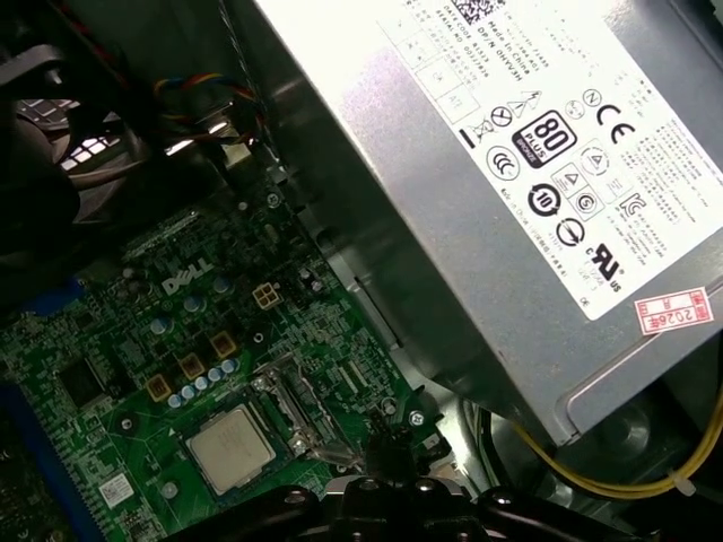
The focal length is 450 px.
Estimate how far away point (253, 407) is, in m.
0.215
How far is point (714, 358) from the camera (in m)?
0.222
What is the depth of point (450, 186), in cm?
9.0
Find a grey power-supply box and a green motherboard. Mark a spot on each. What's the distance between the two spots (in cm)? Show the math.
Grey power-supply box: at (508, 160), depth ~ 9.1 cm
Green motherboard: at (215, 373), depth ~ 21.2 cm
Difference in the image plane ~ 12.1 cm
Depth difference = 21.2 - 9.1 = 12.1 cm
Straight-line distance = sqrt(difference in the image plane**2 + depth difference**2) = sqrt(12.1**2 + 12.1**2) = 17.1 cm
